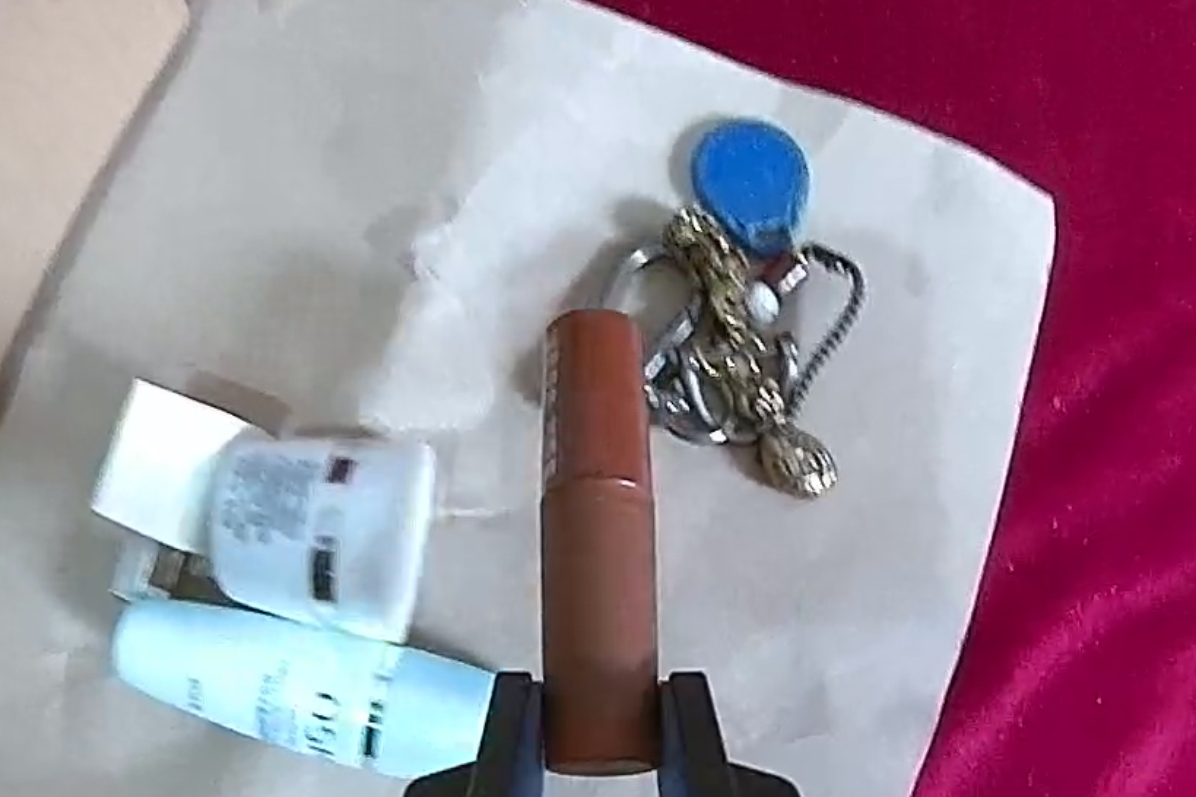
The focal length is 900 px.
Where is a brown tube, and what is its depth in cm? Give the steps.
Pixel: (598, 507)
Endpoints: (541, 544), (656, 542)
Size in the image = √((656 - 541)² + (544 - 542)²) = 115 px
Physical size ≈ 1.6 cm
Depth = focal length × physical size / size in the image = 900 × 1.6 / 115 = 12.5 cm
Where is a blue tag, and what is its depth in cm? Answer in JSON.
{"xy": [748, 178], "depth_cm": 19.7}
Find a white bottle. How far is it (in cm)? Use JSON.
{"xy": [324, 536], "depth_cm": 15.5}
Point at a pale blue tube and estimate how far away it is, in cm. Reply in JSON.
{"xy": [303, 689], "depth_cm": 16.0}
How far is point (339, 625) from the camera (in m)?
0.160
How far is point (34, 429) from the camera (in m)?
0.190
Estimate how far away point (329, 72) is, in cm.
20.5
